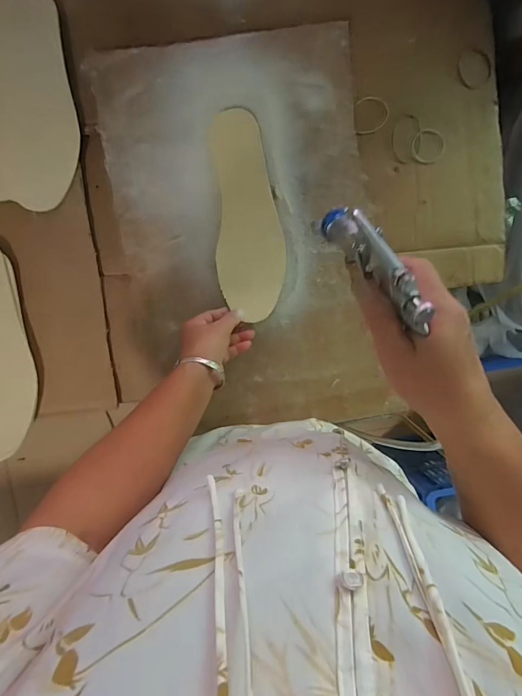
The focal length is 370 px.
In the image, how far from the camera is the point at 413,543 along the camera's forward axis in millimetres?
224

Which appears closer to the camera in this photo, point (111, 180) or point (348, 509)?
point (348, 509)

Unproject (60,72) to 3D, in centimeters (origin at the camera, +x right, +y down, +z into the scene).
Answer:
(-26.7, -36.6, 49.8)

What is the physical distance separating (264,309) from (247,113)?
264mm

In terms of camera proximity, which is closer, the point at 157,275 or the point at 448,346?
the point at 448,346

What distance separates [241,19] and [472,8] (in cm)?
34.1

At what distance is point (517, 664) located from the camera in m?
0.17

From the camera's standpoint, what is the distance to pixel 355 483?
265mm

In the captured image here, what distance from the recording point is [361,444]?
0.53m

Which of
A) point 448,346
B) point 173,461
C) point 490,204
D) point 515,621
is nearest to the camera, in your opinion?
point 515,621

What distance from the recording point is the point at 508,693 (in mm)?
164

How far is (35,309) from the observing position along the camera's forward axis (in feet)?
1.73

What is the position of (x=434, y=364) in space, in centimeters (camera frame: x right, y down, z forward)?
(11.9, 1.1, 25.6)

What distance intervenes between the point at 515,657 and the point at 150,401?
0.33 meters

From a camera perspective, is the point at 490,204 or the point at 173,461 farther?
the point at 490,204

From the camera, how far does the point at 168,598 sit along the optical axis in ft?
0.61

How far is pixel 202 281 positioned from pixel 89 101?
0.918ft

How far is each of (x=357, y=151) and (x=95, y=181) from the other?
1.205 ft

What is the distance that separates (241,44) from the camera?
494 millimetres

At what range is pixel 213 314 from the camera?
515 millimetres

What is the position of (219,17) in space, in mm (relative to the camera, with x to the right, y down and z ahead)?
(-58, -459, 519)

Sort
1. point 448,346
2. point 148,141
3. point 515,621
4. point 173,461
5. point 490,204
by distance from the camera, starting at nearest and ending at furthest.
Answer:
1. point 515,621
2. point 448,346
3. point 173,461
4. point 148,141
5. point 490,204

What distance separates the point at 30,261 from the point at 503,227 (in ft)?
2.27
